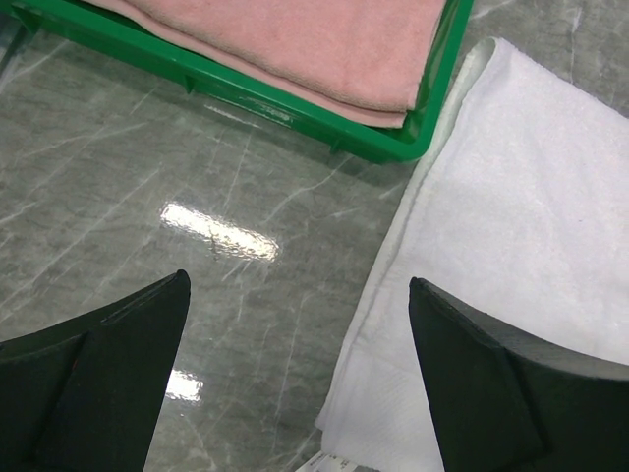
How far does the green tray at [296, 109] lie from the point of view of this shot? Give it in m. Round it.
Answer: 0.27 meters.
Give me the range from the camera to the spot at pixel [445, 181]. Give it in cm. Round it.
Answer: 35 centimeters.
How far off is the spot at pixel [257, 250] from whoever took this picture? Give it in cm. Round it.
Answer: 31 centimeters.
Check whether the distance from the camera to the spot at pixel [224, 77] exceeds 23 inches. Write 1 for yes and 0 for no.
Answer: 0
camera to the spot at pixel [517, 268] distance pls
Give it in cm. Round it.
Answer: 34 centimeters.
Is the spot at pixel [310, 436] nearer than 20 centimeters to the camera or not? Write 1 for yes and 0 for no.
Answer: 0
